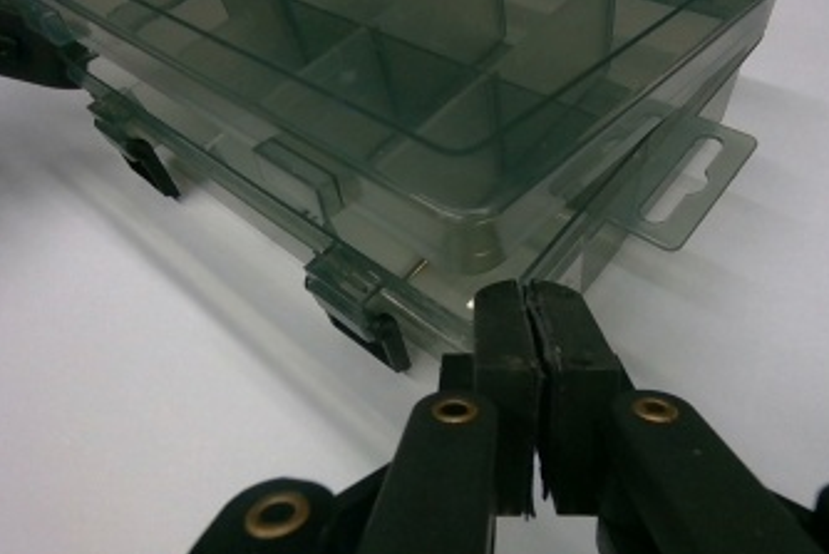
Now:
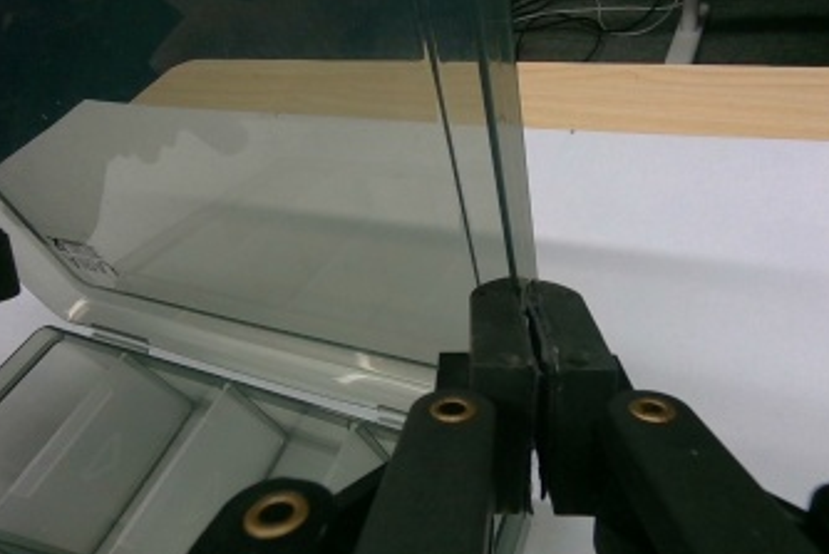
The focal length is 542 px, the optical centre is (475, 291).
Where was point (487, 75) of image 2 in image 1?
out of view
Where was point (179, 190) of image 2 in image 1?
out of view
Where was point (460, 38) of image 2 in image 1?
out of view
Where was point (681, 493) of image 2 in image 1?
on the gripper
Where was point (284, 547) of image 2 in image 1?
on the gripper
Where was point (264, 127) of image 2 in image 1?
out of view
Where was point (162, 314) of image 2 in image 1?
out of view
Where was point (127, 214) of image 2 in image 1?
out of view
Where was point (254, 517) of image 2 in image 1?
on the gripper
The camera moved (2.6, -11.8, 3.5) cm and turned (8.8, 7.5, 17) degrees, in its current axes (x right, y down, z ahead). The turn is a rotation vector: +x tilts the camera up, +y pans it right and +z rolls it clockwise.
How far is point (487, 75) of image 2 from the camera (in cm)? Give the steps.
In image 1: out of view, so can't triangulate
Depth ≈ 8.1 cm
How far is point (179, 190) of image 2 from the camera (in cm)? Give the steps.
In image 1: out of view, so can't triangulate
Depth ≈ 15.6 cm
